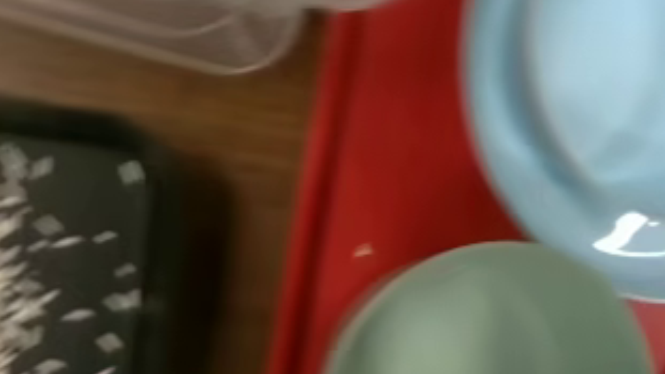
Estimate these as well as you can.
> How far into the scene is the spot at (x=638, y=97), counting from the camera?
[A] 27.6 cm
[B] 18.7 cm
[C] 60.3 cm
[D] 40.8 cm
[A] 27.6 cm
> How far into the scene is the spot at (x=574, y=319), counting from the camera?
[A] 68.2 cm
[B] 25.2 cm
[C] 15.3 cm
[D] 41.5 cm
[B] 25.2 cm
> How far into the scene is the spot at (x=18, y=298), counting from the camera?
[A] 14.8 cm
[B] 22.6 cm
[B] 22.6 cm
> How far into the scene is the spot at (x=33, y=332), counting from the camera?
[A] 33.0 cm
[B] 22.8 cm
[B] 22.8 cm
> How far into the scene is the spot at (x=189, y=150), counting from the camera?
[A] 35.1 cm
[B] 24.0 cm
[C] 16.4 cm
[B] 24.0 cm
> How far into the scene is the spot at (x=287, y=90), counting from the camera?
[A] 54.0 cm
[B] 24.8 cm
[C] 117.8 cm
[B] 24.8 cm
